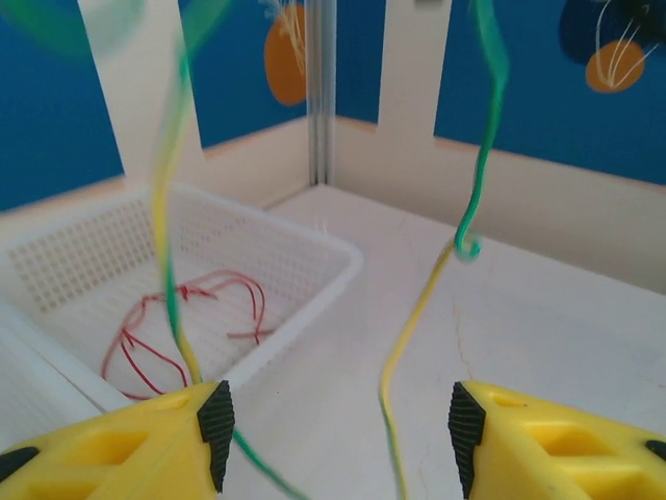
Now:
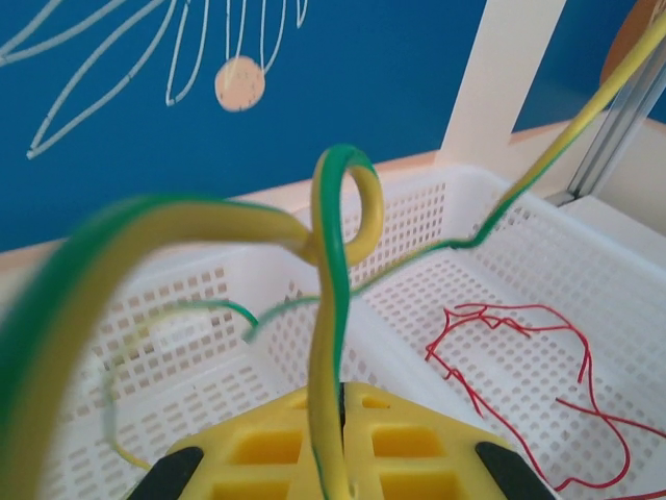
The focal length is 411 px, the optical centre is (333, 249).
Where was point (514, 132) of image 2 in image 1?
[206, 148]
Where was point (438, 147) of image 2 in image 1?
[121, 172]
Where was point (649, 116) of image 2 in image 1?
[337, 114]
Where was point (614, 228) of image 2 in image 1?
[333, 203]
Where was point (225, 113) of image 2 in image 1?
out of view
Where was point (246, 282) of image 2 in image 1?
out of view
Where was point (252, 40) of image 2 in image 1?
out of view
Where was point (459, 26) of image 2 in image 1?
[76, 79]
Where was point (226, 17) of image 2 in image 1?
out of view
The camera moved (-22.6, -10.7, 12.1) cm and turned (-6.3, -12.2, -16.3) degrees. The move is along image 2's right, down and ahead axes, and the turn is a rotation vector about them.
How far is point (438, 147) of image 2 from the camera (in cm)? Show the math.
Match in image 1: (121, 172)
Lens distortion: small
Corrected for the turn = (121, 172) rotated by (6.3, 12.2, 16.3) degrees = (250, 90)
Shift in x = 250 − 438 = -188 px
Pixels from centre = 250 − 333 = -83 px
Depth = (focal length × move right − pixels from centre × move ahead) / shift = (411 × (-22.6) − (-83) × 12.1) / (-188) = (-9288.6 − (-1004.3)) / (-188) = -8284.3 / (-188) = 44.1 cm
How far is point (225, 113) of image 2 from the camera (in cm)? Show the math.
Match in image 1: out of view, so can't triangulate
Depth ≈ 27.7 cm
